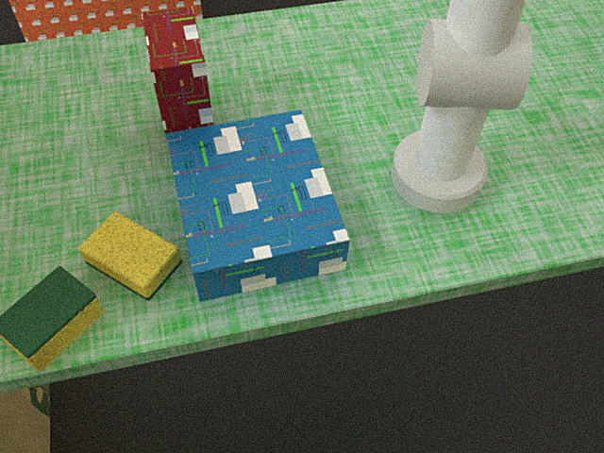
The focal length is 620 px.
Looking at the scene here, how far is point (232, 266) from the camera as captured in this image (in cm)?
63.3

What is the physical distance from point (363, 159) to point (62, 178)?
1.231 ft

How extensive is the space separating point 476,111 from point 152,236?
0.369 m

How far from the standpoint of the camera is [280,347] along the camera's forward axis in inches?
59.56

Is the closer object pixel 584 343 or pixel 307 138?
pixel 307 138

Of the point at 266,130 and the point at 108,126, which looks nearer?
the point at 266,130

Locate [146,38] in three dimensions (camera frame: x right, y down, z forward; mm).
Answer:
(-170, -206, 684)

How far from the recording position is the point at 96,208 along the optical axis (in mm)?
743

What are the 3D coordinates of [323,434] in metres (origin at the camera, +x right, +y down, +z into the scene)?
(0.048, 0.466, 1.396)

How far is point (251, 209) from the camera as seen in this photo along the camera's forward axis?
0.671 metres

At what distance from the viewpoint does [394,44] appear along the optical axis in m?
0.924

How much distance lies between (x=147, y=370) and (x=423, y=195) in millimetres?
976

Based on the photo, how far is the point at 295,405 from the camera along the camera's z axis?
143.3 centimetres

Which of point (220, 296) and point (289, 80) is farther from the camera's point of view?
point (289, 80)

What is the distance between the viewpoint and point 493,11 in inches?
21.80

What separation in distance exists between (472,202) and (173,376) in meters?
0.956

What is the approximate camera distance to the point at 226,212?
0.668 m
